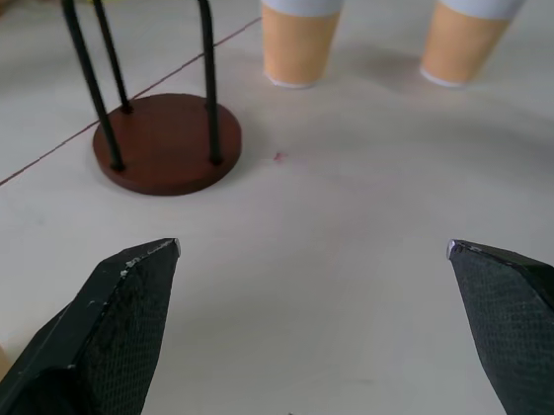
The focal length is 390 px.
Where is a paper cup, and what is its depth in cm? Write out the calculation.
Location: (472, 15)
Opposite edges: (431, 20), (499, 38)
Apparent size = √((499 - 431)² + (38 - 20)²) = 70 px
Actual size ≈ 5.9 cm
Depth = focal length × actual size / apparent size = 390 × 5.9 / 70 = 32.9 cm
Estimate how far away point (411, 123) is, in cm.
32.4
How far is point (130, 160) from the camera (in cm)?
26.0
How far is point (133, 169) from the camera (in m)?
0.256
